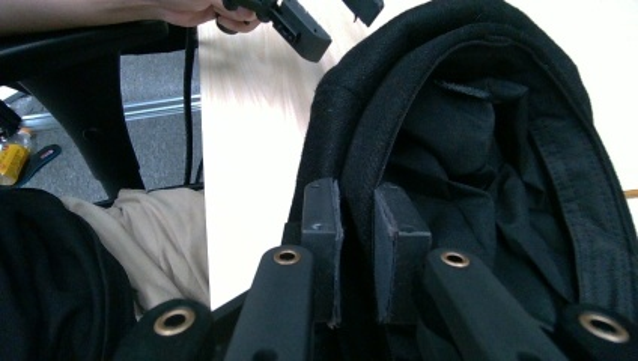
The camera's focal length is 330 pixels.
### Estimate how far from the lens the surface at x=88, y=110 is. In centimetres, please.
Around 40.8 cm

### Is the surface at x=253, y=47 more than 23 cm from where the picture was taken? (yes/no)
Yes

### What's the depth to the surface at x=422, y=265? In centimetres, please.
Around 7.0 cm

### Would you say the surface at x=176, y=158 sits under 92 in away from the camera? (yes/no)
Yes

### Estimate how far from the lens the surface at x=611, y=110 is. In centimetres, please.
Around 31.1 cm

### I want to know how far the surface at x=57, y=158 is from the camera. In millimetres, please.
Around 1154 mm

